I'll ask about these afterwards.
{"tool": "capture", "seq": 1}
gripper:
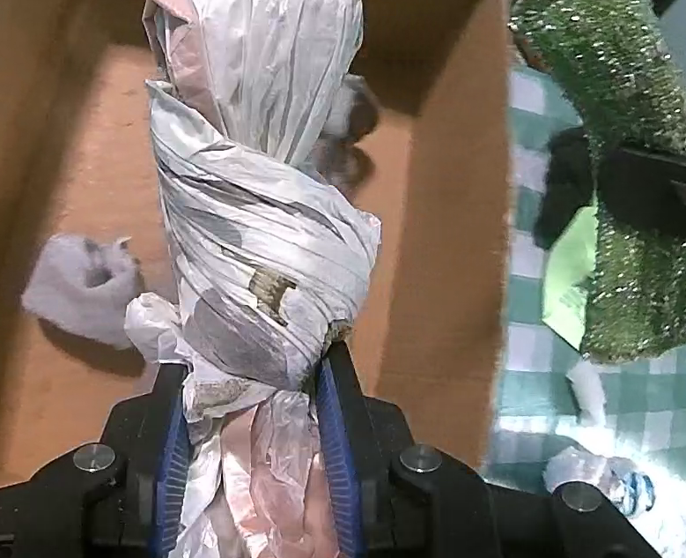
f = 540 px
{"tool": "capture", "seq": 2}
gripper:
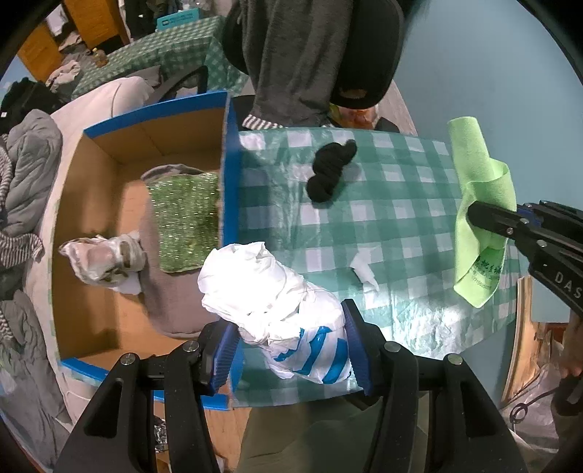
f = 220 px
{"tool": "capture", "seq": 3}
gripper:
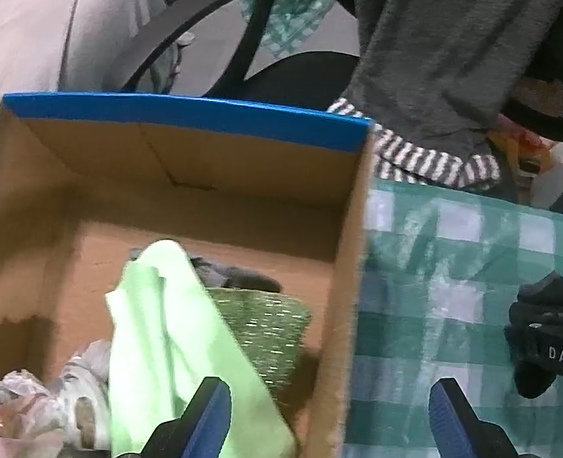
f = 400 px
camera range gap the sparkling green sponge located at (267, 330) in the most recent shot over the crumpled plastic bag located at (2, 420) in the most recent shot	7 centimeters
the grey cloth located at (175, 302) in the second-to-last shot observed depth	23 centimeters
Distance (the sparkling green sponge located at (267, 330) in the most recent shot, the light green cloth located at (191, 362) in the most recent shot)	4 centimeters
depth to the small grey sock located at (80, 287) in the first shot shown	22 centimeters
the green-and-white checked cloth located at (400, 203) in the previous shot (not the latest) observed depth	30 centimeters
